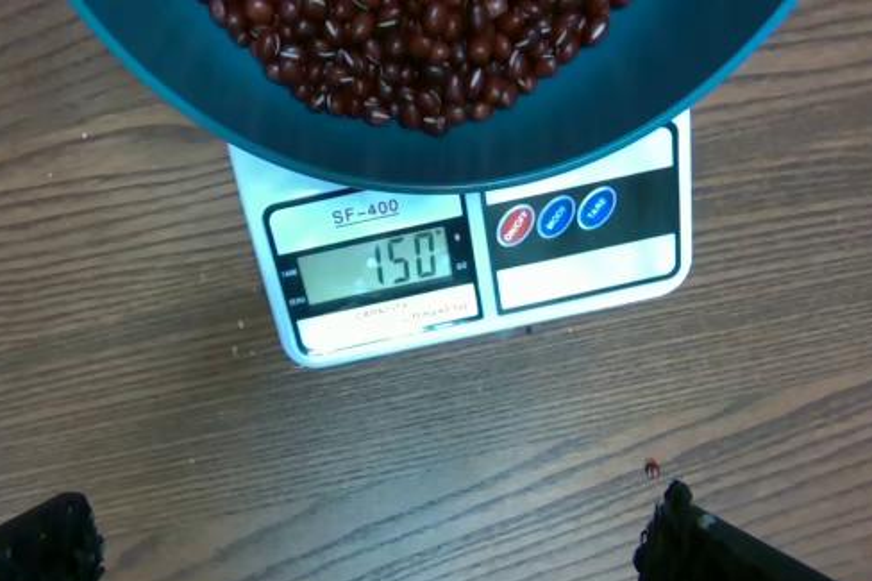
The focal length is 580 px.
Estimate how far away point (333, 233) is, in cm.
20.0
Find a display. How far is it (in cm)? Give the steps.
Location: (399, 260)
Edges: (302, 280), (448, 250)
Span in pixels = sqrt((448 - 302)**2 + (280 - 250)**2) = 149 px
Real span ~ 5.2 cm
Depth = focal length * real span / span in pixels = 580 * 5.2 / 149 = 20.2 cm
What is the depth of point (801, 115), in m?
0.215
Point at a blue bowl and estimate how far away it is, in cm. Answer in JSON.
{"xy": [676, 45], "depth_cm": 13.3}
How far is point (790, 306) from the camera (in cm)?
23.1
